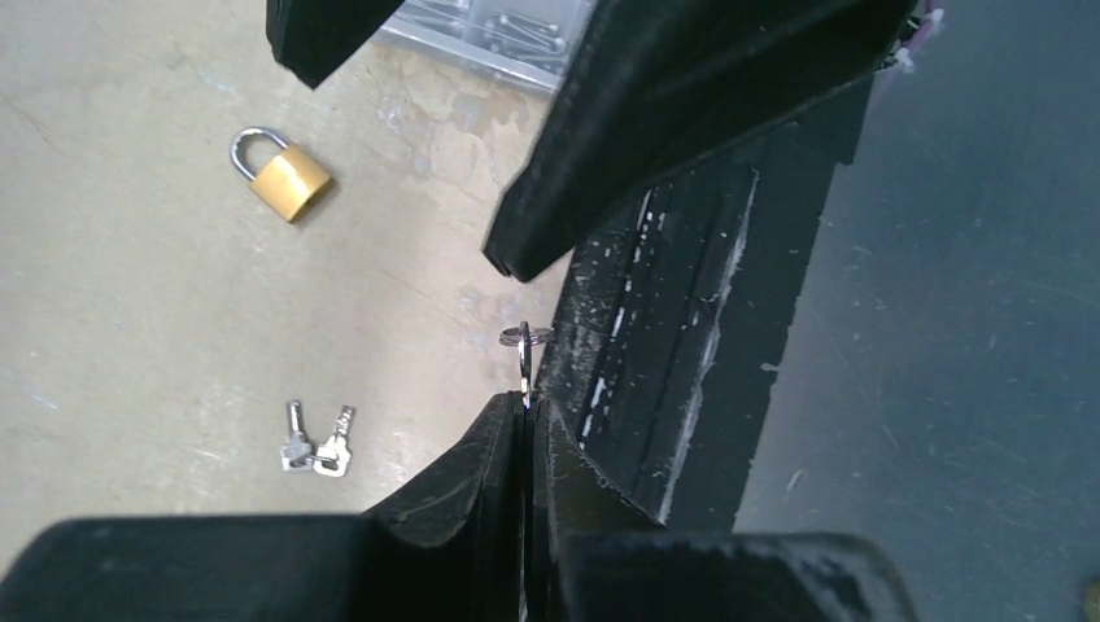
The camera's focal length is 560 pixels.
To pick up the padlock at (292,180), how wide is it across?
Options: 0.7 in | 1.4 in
1.4 in
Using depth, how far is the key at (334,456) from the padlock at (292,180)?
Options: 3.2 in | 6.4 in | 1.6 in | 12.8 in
6.4 in
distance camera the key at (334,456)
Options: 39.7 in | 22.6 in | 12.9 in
12.9 in
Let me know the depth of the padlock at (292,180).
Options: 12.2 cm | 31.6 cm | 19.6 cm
31.6 cm
